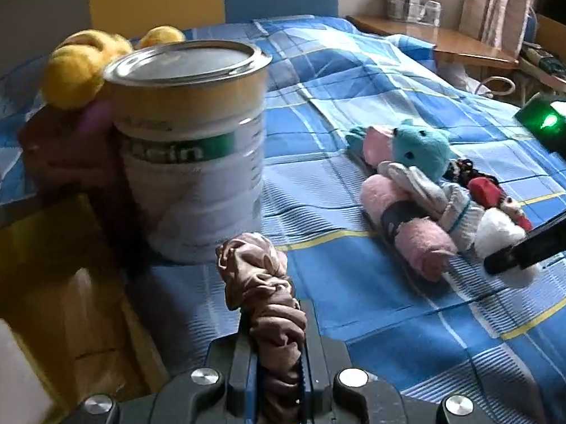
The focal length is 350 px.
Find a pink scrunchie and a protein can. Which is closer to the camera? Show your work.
Pink scrunchie: at (251, 266), depth ≈ 11.4 cm
Protein can: at (186, 103), depth ≈ 20.5 cm
Comparison: 11.4 < 20.5
Closer to the camera: pink scrunchie
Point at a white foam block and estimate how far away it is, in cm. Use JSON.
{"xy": [17, 402], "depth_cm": 16.9}
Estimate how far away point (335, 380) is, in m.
0.073
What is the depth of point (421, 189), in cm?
30.6
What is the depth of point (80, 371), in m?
0.195
